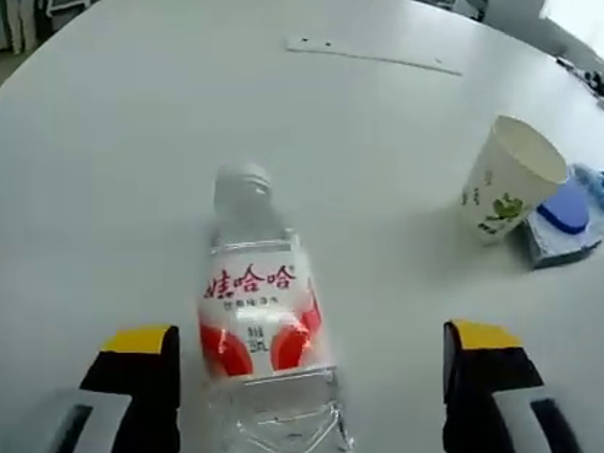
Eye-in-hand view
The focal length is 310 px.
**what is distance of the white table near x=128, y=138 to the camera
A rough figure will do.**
22cm

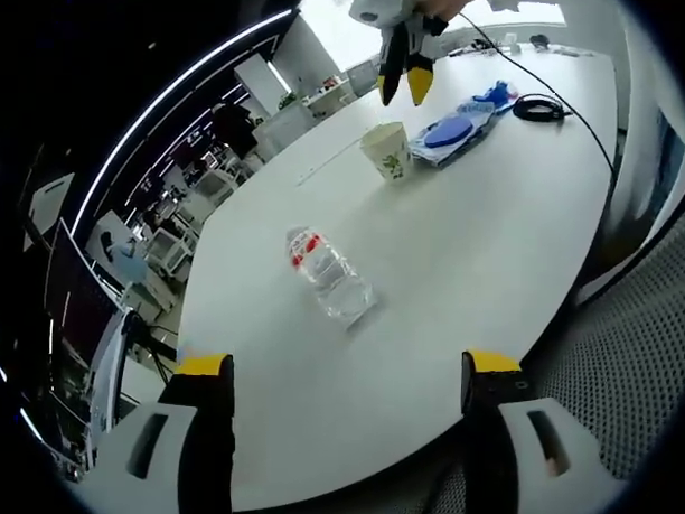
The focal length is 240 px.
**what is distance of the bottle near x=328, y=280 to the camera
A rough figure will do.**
23cm

